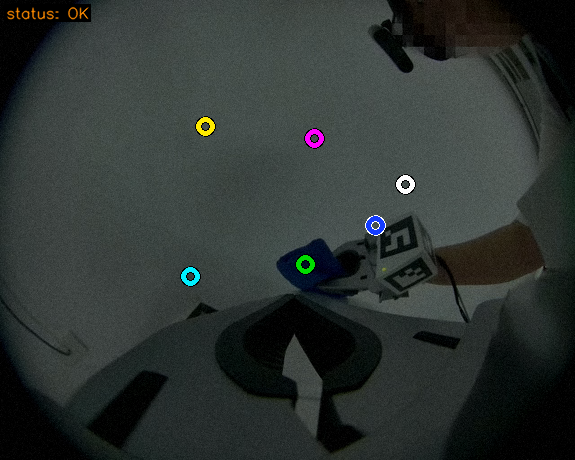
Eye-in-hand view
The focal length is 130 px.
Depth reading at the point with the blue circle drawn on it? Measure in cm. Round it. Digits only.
44
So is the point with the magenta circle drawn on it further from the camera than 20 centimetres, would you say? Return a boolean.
True
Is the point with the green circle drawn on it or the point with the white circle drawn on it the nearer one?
point with the green circle drawn on it
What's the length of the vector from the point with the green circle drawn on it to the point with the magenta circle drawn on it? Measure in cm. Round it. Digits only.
39
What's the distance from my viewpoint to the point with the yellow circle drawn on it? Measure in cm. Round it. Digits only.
37
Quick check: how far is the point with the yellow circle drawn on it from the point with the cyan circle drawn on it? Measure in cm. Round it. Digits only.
65
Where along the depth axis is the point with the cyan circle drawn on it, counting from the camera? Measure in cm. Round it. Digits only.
55
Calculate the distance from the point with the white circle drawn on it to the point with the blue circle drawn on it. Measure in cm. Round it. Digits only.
19
